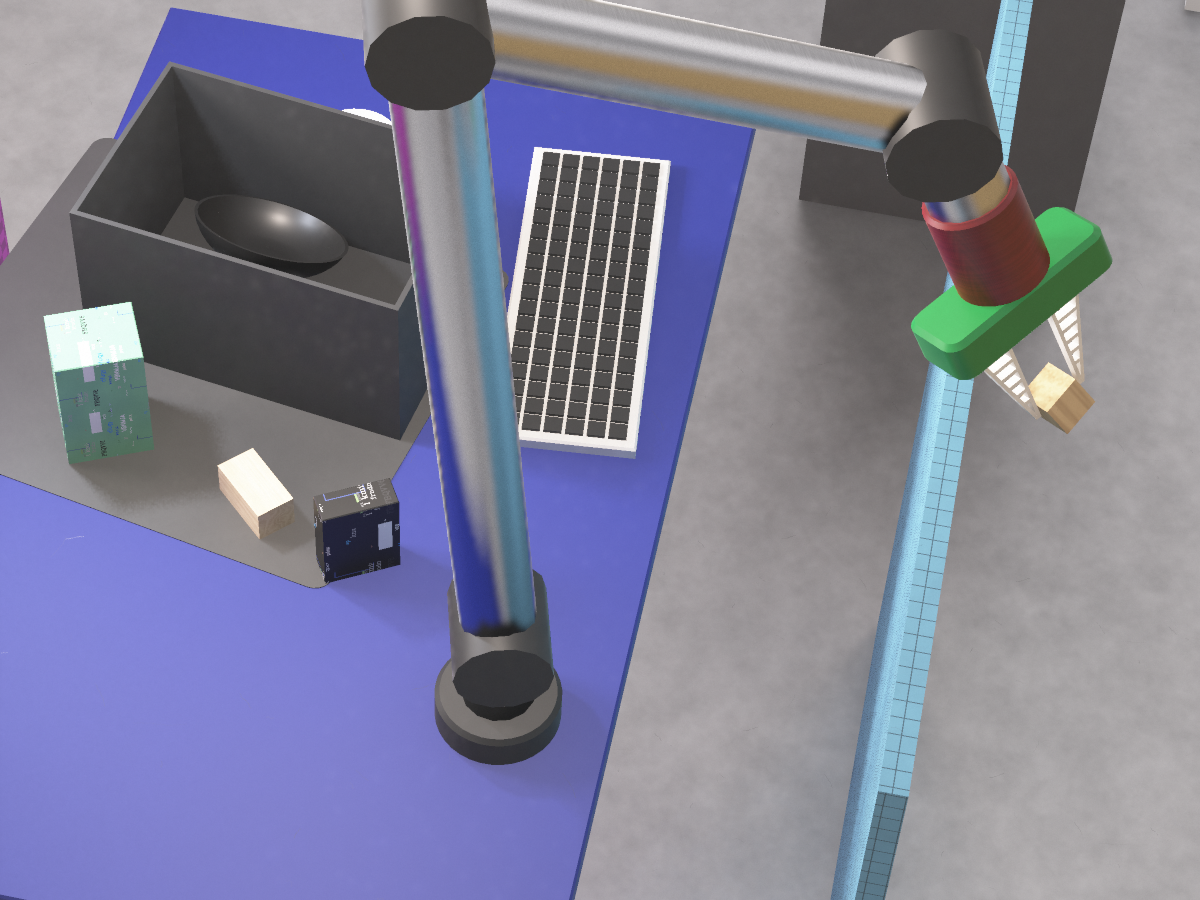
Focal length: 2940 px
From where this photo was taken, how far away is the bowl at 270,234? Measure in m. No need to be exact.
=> 2.7m.
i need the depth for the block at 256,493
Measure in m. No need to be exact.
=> 2.5m.
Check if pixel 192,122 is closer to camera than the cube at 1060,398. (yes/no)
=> No.
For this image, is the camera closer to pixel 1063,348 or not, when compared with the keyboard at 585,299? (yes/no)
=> Yes.
